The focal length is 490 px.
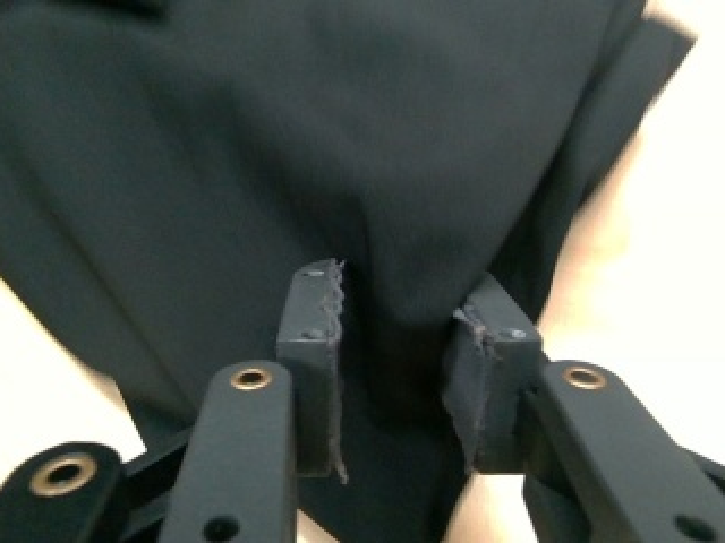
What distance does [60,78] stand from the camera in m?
0.17

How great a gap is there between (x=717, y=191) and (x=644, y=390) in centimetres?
8.0

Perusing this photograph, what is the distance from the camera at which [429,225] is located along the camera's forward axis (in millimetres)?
102

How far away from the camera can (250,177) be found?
0.14 m

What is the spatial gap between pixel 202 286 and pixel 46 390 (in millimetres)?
89

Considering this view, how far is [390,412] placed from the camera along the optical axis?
0.11m

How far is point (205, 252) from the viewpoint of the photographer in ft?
0.49

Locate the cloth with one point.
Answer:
(266, 148)

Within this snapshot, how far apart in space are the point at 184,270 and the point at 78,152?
0.06 meters

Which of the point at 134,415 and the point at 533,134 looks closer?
the point at 533,134

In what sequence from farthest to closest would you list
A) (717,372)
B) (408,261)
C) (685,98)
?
(685,98)
(717,372)
(408,261)

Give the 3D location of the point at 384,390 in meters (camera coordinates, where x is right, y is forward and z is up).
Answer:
(0.005, 0.106, -0.026)

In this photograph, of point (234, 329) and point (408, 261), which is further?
point (234, 329)

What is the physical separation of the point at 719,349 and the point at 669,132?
89mm

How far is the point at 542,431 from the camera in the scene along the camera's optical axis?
0.07m

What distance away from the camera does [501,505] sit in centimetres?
13.5

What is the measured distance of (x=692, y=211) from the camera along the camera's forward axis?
170 mm

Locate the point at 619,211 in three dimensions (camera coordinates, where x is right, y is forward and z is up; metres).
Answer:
(0.091, 0.176, 0.021)
